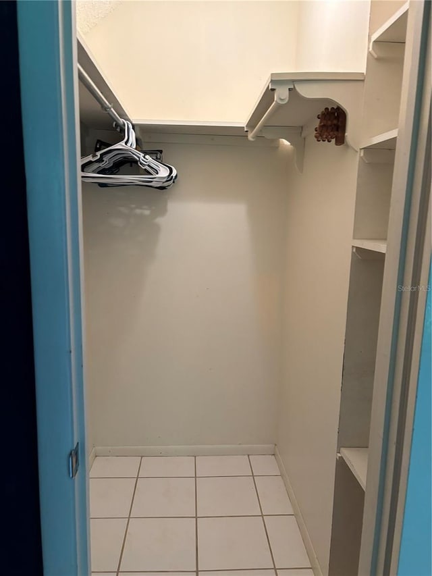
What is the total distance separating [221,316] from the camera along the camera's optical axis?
2672 millimetres

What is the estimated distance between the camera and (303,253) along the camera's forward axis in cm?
220

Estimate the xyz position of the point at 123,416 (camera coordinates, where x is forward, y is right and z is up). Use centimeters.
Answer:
(274, -60, -83)

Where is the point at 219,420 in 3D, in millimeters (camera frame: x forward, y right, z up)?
(2783, 20, -870)

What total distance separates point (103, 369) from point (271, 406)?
1116mm

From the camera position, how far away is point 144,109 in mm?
2477

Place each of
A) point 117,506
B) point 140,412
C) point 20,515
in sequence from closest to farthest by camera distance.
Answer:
point 20,515 → point 117,506 → point 140,412

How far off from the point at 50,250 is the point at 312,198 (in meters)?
1.54

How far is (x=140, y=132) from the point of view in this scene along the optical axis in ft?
7.84

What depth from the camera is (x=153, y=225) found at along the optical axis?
2553mm

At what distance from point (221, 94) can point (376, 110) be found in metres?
1.30

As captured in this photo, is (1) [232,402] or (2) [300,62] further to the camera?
(1) [232,402]

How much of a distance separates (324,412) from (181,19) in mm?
2237

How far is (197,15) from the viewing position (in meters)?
2.41

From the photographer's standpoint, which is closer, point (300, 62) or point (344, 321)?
point (344, 321)

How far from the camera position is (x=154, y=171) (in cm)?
219

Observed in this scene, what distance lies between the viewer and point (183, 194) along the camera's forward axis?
253 cm

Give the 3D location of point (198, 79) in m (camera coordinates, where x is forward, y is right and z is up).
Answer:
(2.47, -0.10, 1.22)

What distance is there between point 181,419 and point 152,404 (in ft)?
0.71

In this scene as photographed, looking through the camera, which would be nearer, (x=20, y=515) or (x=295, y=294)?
(x=20, y=515)

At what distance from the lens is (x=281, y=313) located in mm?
2686

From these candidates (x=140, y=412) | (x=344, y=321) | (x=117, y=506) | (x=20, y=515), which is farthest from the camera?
(x=140, y=412)

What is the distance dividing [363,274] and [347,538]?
1.01 m
